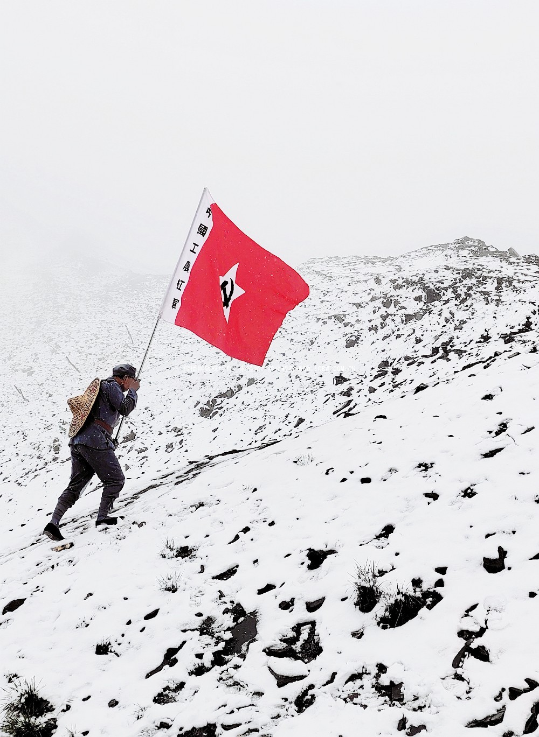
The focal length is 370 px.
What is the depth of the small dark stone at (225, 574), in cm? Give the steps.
Endpoints: (212, 579), (239, 565)
Actual size: about 34.2 cm
Size in pixels = sqrt((239 - 212)^2 + (579 - 565)^2) = 30 px
Distance = focal length * actual size / size in pixels = 370 * 34.2 / 30 = 421.8 cm
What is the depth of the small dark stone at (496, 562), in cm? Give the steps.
Endpoints: (499, 545), (499, 572)
Actual size: about 23.8 cm
Size in pixels = 572 - 545 = 27 px
Distance = focal length * actual size / size in pixels = 370 * 23.8 / 27 = 326.1 cm
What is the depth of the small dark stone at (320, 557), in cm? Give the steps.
Endpoints: (307, 552), (336, 552)
Actual size: about 33.1 cm
Size in pixels = 336 - 307 = 29 px
Distance = focal length * actual size / size in pixels = 370 * 33.1 / 29 = 422.3 cm
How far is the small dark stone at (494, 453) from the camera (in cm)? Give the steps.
Endpoints: (482, 458), (504, 447)
Actual size: about 31.8 cm
Size in pixels = sqrt((504 - 482)^2 + (458 - 447)^2) = 25 px
Distance = focal length * actual size / size in pixels = 370 * 31.8 / 25 = 470.6 cm
